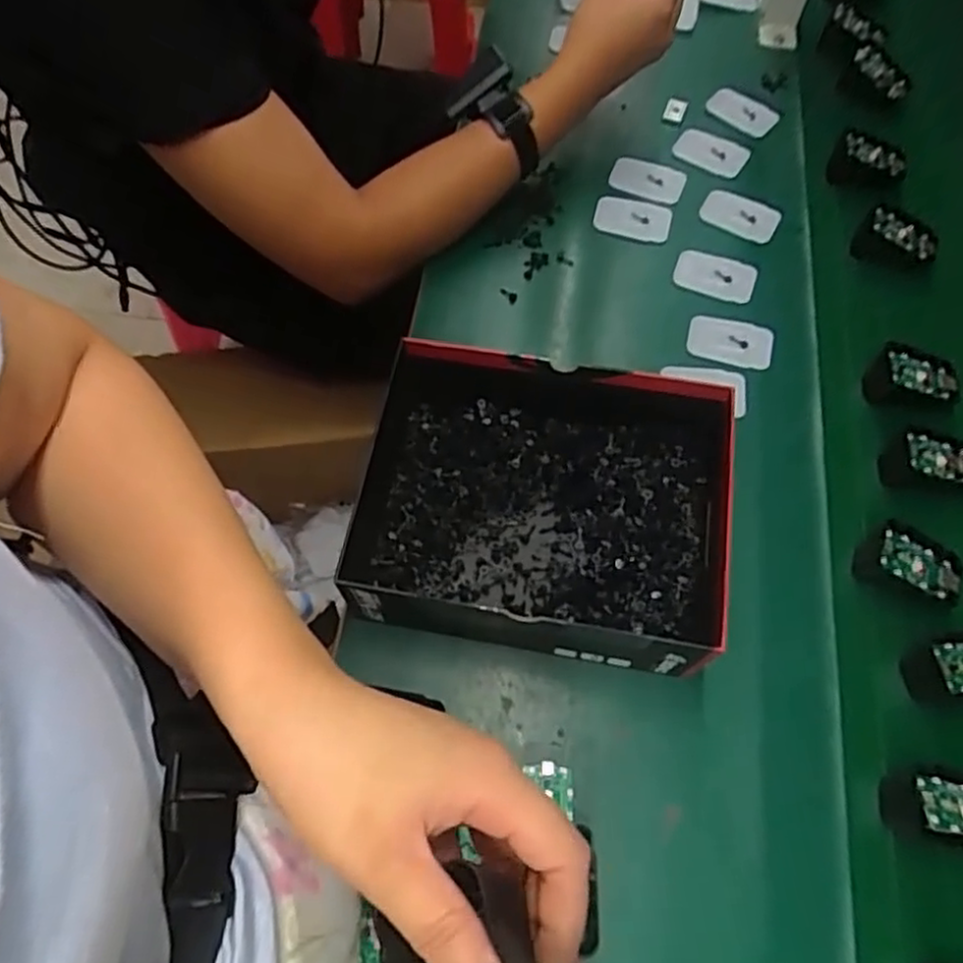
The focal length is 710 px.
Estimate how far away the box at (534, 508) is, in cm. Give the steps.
Endpoints: (364, 475), (730, 541)
Real span ≈ 26.6 cm
Span in the image = √((730 − 364)² + (541 − 475)²) = 372 px
Distance = focal length × real span ÷ span in the image = 710 × 26.6 ÷ 372 = 50.8 cm
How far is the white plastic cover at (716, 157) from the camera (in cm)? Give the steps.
Endpoints: (678, 138), (744, 166)
Real span ≈ 7.3 cm
Span in the image = √((744 − 678)² + (166 − 138)²) = 72 px
Distance = focal length × real span ÷ span in the image = 710 × 7.3 ÷ 72 = 72.0 cm
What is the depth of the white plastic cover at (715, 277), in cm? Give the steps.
Endpoints: (675, 265), (754, 288)
Real span ≈ 7.5 cm
Span in the image = √((754 − 675)² + (288 − 265)²) = 82 px
Distance = focal length × real span ÷ span in the image = 710 × 7.5 ÷ 82 = 64.9 cm
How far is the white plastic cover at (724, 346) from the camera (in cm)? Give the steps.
Endpoints: (687, 333), (772, 351)
Real span ≈ 7.5 cm
Span in the image = √((772 − 687)² + (351 − 333)²) = 87 px
Distance = focal length × real span ÷ span in the image = 710 × 7.5 ÷ 87 = 61.2 cm
